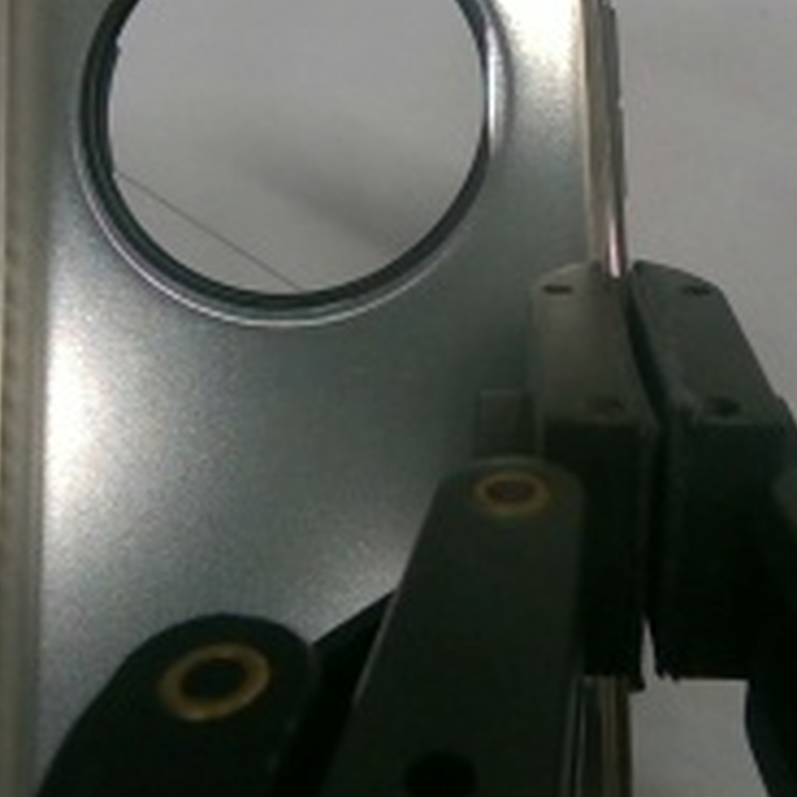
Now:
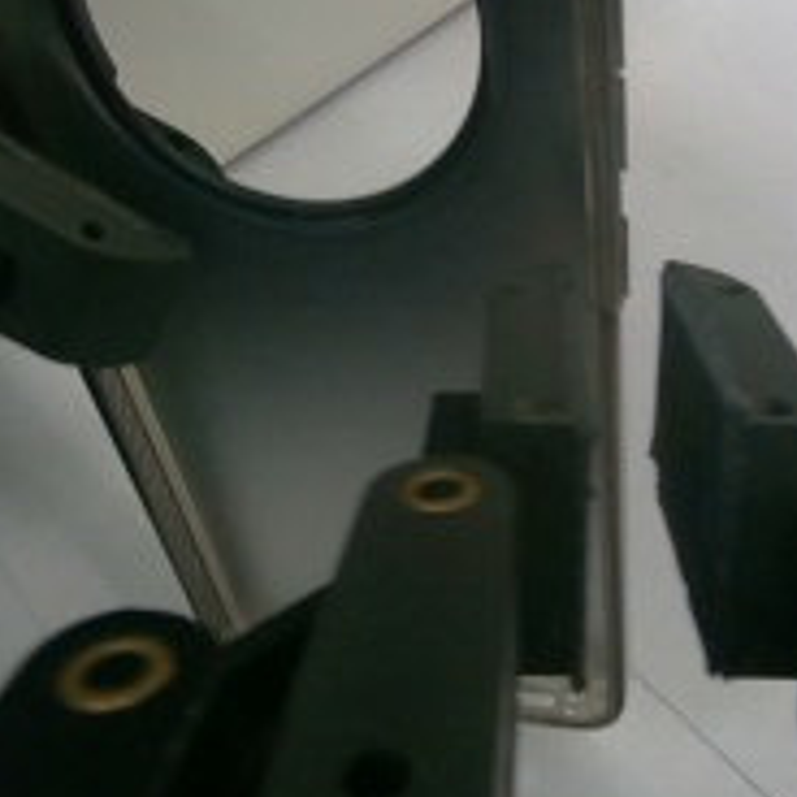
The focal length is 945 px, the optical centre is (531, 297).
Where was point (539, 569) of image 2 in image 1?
on the gripper
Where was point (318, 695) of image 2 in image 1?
on the gripper
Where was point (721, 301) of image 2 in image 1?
on the gripper
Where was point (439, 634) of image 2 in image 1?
on the gripper
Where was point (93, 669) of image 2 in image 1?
on the gripper
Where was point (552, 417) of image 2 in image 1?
on the gripper
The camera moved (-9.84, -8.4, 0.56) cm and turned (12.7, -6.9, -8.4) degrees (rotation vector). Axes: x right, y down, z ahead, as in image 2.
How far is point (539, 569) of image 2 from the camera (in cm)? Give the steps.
Match in image 1: it moves with the camera, so can't triangulate
Depth ≈ 7.3 cm
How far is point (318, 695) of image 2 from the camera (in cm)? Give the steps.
Match in image 1: it moves with the camera, so can't triangulate
Depth ≈ 5.1 cm
